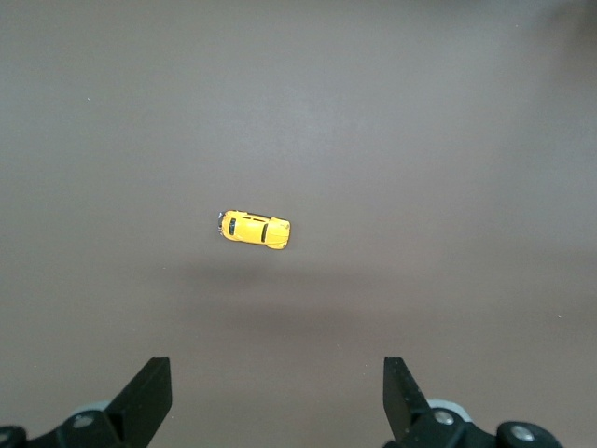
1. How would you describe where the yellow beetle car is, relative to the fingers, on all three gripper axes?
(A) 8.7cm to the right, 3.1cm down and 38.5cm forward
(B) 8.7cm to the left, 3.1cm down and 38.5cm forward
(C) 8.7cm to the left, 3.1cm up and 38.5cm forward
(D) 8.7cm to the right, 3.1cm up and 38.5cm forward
C
